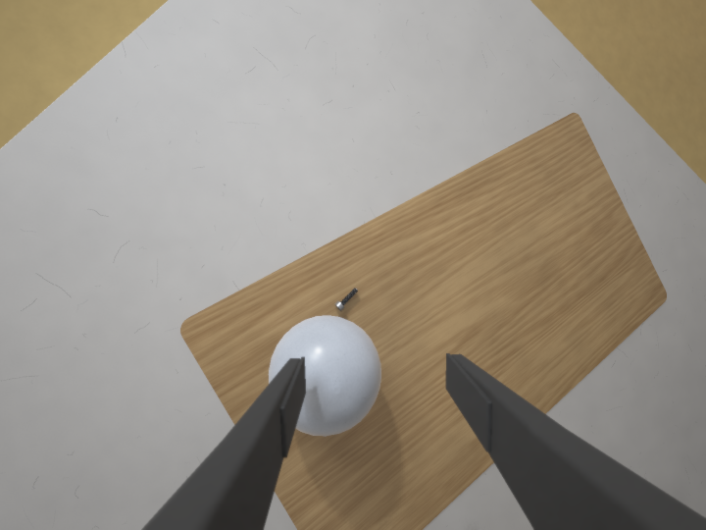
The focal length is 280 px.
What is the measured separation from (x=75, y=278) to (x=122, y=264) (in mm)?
25

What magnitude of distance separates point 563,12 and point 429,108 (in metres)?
1.894

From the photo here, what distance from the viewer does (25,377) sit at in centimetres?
16.2

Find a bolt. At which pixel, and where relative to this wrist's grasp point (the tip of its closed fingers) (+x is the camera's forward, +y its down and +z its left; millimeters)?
(345, 299), offset (78, -24, 16)

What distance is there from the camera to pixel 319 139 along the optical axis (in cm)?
21.9

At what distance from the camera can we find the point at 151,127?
19.0 centimetres

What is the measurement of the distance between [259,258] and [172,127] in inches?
4.18

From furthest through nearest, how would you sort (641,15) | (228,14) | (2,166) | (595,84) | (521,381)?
(641,15) → (595,84) → (521,381) → (228,14) → (2,166)

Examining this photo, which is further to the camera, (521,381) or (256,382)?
(521,381)

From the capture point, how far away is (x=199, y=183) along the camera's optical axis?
0.637 feet

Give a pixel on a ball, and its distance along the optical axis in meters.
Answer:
(331, 372), 0.140 meters

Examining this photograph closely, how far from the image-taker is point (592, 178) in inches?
11.35

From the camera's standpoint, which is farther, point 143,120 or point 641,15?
point 641,15

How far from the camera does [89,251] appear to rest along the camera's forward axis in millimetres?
175

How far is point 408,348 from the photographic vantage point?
222mm

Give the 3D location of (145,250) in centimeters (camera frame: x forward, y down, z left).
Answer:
(18.3, -0.9, 13.4)

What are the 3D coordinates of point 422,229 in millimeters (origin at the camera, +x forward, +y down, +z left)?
(234, -29, -57)

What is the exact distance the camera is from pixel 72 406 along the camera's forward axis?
0.166m

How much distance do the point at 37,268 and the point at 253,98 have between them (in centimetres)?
17.3
